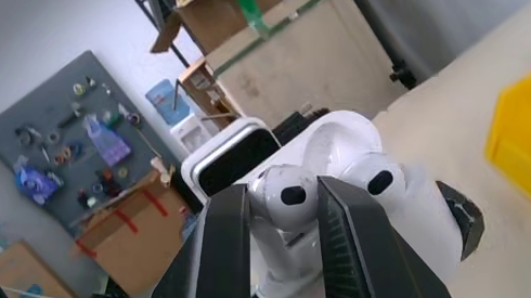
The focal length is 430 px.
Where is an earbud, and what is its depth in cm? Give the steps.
Position in the image: (283, 193)
Opposite edges: (282, 165), (282, 230)
Size in the image = 230 - 165 = 65 px
Physical size ~ 1.5 cm
Distance from the camera = focal length * physical size / size in the image = 430 * 1.5 / 65 = 9.9 cm
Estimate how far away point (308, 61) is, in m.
1.073
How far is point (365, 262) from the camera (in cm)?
6.6
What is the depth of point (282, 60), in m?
1.065
